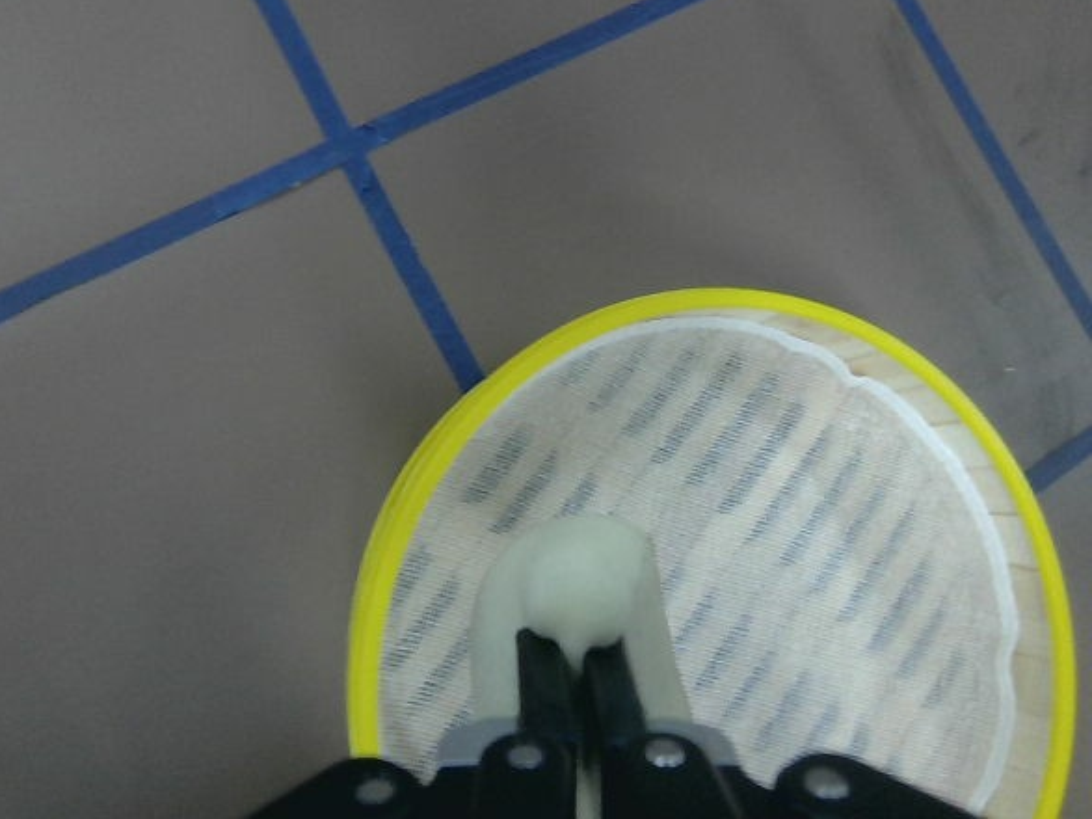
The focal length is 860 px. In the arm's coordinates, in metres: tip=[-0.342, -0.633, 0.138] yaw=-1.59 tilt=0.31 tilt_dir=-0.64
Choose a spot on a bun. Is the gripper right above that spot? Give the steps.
Bun: at (575, 581)
Where the gripper would land: (477, 611)
Error right in the picture ≈ -0.002 m
Error up in the picture ≈ 0.020 m
Picture right, in the arm's axes = (cos(yaw), sin(yaw)) = (cos(-1.59), sin(-1.59)) = (-0.019, -1.000)
Picture up, in the arm's axes = (-sin(yaw), cos(yaw)) = (1.000, -0.019)
Move = error right * picture right + error up * picture up = -0.002 * (-0.019, -1.000) + 0.020 * (1.000, -0.019) = (0.020, 0.002) m
Goal = tip + move = (-0.342, -0.633) + (0.020, 0.002) = (-0.322, -0.631) m
Distance to move = sqrt(0.020^2 + 0.002^2) = 0.02010 m
Lined up (within 0.02 m)? 0.02010 >= 0.02, so no
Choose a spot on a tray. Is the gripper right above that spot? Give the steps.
Tray: at (400, 503)
Where the gripper would land: (477, 611)
Error right in the picture ≈ -0.027 m
Error up in the picture ≈ 0.033 m
Picture right, in the arm's axes = (cos(yaw), sin(yaw)) = (cos(-1.59), sin(-1.59)) = (-0.019, -1.000)
Picture up, in the arm's axes = (-sin(yaw), cos(yaw)) = (1.000, -0.019)
Move = error right * picture right + error up * picture up = -0.027 * (-0.019, -1.000) + 0.033 * (1.000, -0.019) = (0.034, 0.026) m
Goal = tip + move = (-0.342, -0.633) + (0.034, 0.026) = (-0.308, -0.607) m
Distance to move = sqrt(0.034^2 + 0.026^2) = 0.043 m
Lined up (within 0.02 m)? 0.043 >= 0.02, so no
